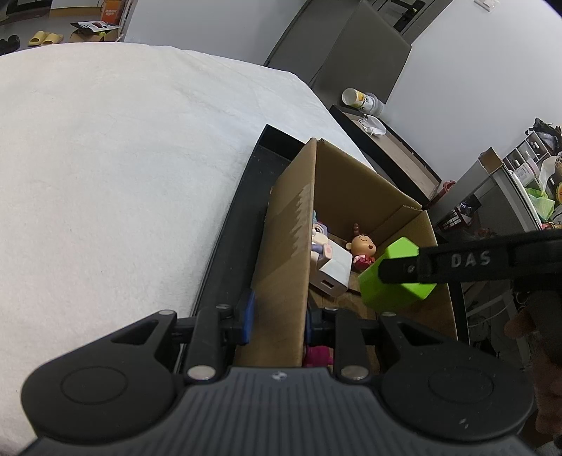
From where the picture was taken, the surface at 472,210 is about 27.1 inches away.
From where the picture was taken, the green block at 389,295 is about 7.5 inches away.
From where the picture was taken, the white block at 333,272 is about 9.3 inches away.
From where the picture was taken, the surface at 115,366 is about 2.1 inches away.
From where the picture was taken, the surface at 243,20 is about 44.9 inches away.
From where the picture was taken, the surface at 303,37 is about 47.2 inches away.
